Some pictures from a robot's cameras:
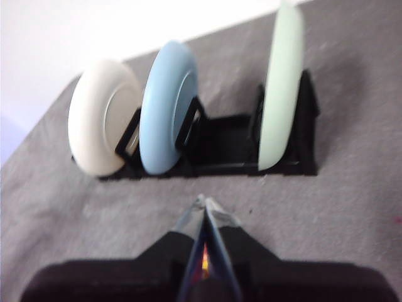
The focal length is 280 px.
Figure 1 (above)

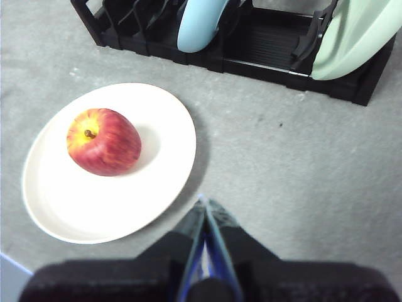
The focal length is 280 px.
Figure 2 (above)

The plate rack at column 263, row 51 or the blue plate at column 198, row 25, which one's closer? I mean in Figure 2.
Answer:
the blue plate
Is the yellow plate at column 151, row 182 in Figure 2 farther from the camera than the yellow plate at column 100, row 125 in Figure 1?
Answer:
no
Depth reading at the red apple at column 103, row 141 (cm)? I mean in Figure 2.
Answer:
27.8 centimetres
